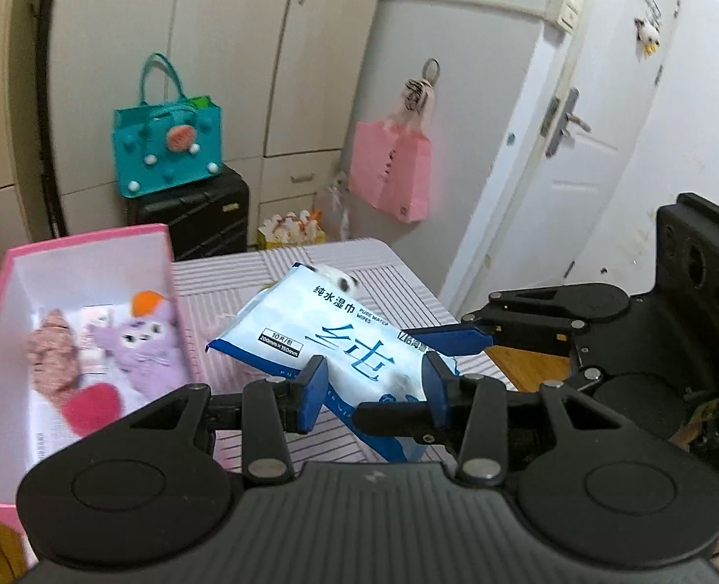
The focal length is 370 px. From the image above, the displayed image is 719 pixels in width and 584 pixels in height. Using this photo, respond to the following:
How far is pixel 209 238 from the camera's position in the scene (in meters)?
0.946

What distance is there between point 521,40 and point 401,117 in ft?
1.495

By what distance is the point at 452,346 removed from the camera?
19.6cm

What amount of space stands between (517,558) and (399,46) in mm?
1289

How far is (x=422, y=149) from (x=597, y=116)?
61.8cm

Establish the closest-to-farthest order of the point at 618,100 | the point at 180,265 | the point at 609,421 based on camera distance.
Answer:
the point at 609,421 < the point at 180,265 < the point at 618,100

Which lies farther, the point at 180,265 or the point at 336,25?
the point at 336,25

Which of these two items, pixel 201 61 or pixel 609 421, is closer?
pixel 609 421

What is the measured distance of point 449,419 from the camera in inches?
4.02

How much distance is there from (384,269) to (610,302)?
417mm

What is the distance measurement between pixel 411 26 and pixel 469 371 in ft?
3.510

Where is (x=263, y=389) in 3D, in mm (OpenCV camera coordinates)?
(-27, 27, 96)

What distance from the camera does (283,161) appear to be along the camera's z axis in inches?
47.77

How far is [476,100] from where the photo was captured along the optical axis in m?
0.838

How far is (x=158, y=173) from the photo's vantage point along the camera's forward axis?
2.561 feet

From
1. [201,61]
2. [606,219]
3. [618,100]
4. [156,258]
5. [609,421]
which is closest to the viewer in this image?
[609,421]

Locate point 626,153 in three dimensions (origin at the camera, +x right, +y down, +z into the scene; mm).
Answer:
(1145, -587, 1174)

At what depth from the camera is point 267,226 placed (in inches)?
53.22

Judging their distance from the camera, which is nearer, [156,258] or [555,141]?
[156,258]

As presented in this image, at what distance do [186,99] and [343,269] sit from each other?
733mm

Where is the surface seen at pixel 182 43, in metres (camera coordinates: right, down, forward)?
(-0.480, -0.652, 0.720)

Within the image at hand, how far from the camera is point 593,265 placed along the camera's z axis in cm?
153.0

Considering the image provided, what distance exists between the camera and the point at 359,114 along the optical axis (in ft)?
4.050
